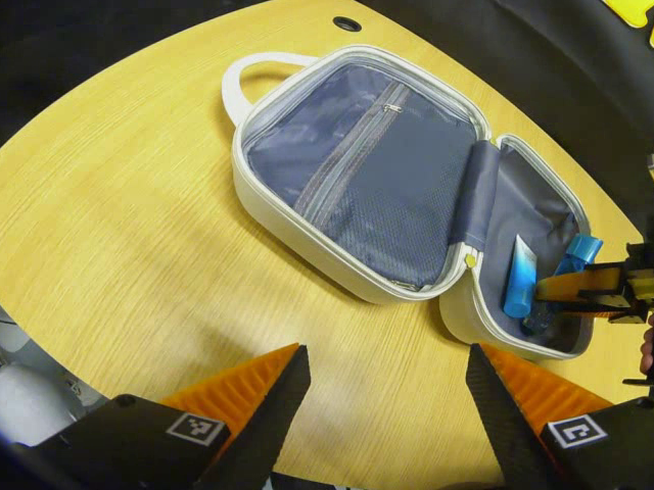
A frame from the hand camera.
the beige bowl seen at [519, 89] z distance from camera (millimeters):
Not visible.
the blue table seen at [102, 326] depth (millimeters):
Not in this picture.
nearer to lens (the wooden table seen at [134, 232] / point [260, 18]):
wooden table seen at [134, 232]
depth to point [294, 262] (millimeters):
264
